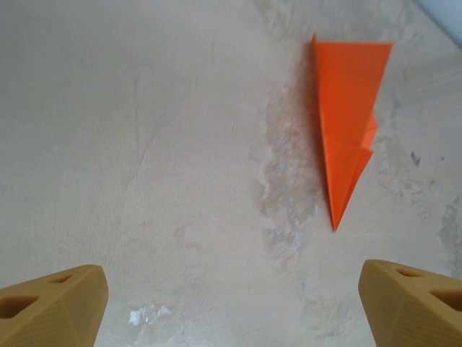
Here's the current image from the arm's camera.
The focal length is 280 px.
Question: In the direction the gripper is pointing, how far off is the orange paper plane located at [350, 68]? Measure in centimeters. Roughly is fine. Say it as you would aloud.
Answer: Twenty-two centimetres.

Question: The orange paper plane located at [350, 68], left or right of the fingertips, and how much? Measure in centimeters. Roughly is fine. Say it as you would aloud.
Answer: Right twelve centimetres.

